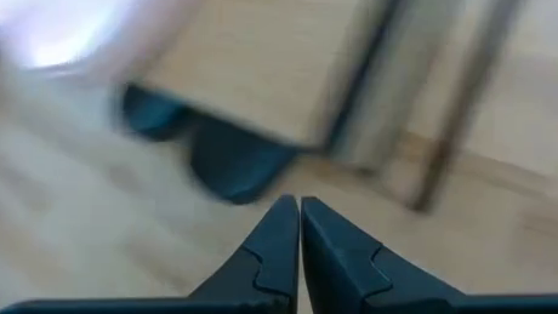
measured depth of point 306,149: 12.1 inches
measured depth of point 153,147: 14.5 inches
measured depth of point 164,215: 13.7 inches
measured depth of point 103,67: 16.6 inches
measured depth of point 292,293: 2.4 inches
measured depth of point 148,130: 14.3 inches
